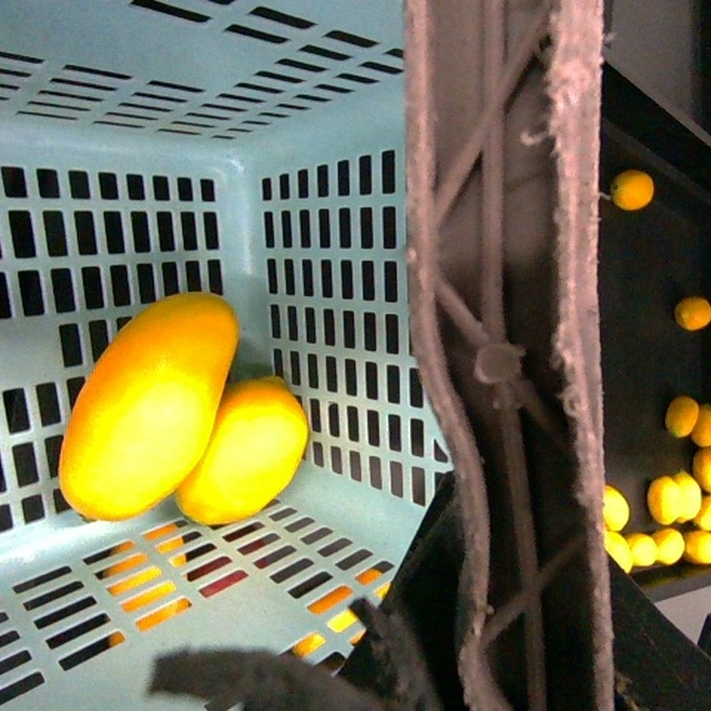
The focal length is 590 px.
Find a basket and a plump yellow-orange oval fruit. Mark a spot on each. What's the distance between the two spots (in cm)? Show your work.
Basket: at (160, 148), depth ≈ 28.7 cm
Plump yellow-orange oval fruit: at (141, 422), depth ≈ 23.7 cm
Gap in the image plane ≈ 13.0 cm
Depth gap = 28.7 - 23.7 = 5.0 cm
Distance = √(gap in the image plane² + depth gap²) = √(13.0² + 5.0²) = 13.9 cm
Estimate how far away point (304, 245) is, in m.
0.30
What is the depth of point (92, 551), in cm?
28.2
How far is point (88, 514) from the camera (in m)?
0.25
